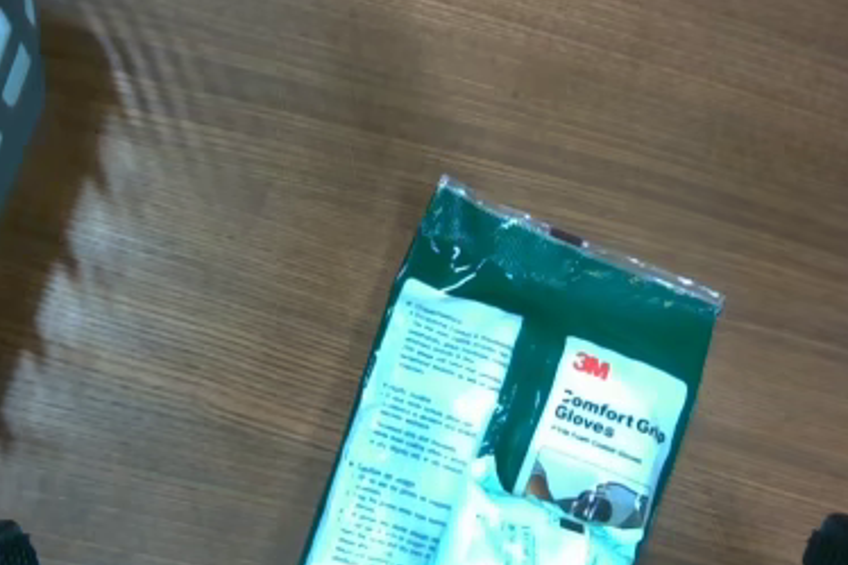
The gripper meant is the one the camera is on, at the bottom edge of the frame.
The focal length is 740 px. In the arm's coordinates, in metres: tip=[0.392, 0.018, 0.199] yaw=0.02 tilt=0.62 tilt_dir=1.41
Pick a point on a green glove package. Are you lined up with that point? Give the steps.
Green glove package: pixel (540, 348)
Going straight down, the gripper lands at: (359, 460)
Gap right in the image ≈ 0.073 m
Gap up in the image ≈ 0.046 m
Image right, in the arm's axes = (cos(yaw), sin(yaw)) = (cos(0.02), sin(0.02)) = (1.000, 0.020)
Image up, in the arm's axes = (-sin(yaw), cos(yaw)) = (-0.020, 1.000)
Move = gap right × image right + gap up × image up = 0.073 × (1.000, 0.020) + 0.046 × (-0.020, 1.000) = (0.072, 0.047) m
New position = tip + move = (0.392, 0.018) + (0.072, 0.047) = (0.464, 0.065) m
Length of the move = √(0.072² + 0.047²) = 0.086 m
Lined up (within 0.02 m)? 0.086 ≥ 0.02, so no
